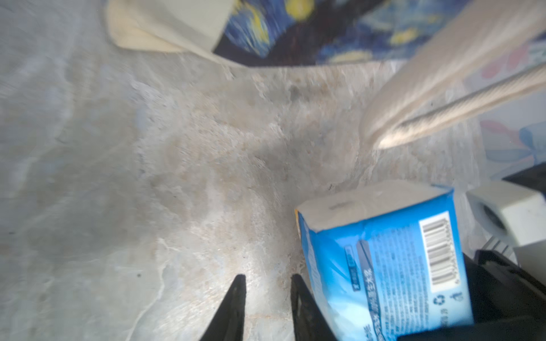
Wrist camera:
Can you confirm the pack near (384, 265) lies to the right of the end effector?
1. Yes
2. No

1

